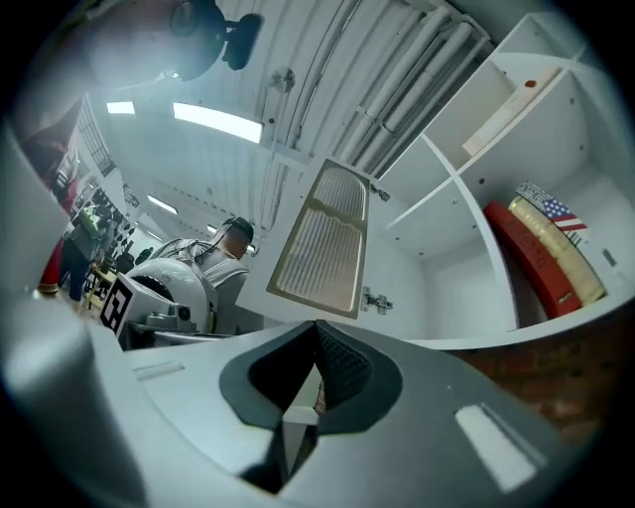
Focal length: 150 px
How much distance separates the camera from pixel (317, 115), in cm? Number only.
121.2
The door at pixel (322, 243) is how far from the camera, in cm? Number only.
38.1
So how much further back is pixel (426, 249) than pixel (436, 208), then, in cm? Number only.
12.9
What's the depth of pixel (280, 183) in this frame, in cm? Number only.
206.4
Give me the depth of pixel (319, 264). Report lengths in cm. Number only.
35.1
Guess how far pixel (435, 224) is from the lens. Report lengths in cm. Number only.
36.5
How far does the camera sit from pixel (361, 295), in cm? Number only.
35.2
